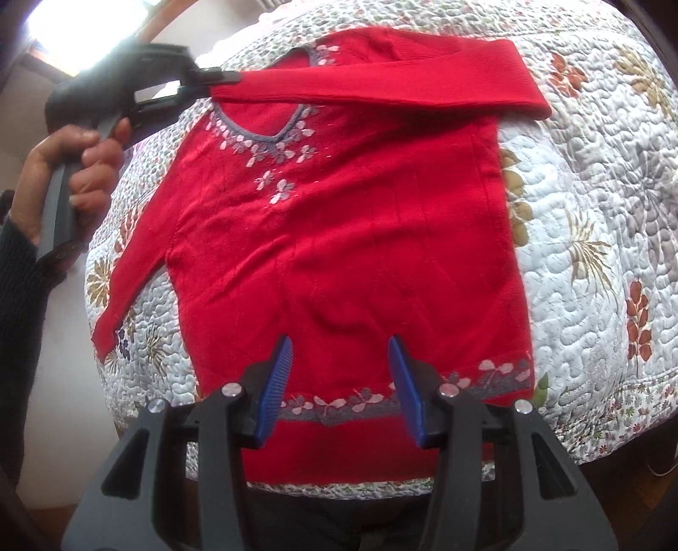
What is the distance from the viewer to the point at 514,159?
7.24 inches

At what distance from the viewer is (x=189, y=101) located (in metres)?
0.17

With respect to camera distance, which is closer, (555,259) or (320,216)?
(555,259)

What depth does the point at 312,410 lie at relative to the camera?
9.32 inches

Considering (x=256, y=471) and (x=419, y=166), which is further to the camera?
(x=256, y=471)

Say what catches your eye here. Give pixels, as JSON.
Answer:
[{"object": "quilted bed", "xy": [594, 211]}]

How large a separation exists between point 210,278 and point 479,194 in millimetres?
309

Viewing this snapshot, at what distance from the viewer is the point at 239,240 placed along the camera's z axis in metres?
0.28

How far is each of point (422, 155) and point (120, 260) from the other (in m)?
0.58

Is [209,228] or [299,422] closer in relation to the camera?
[299,422]

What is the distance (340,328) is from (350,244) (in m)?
0.07

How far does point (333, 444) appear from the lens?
0.766 feet

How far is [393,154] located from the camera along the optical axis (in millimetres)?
222

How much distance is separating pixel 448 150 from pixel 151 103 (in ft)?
0.94

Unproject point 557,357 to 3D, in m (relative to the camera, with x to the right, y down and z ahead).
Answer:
(0.188, 0.069, 0.159)

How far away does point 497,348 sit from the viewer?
7.03 inches

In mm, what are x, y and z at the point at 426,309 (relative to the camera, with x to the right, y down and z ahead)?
(69, 26, 203)

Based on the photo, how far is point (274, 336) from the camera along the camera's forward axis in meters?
0.25
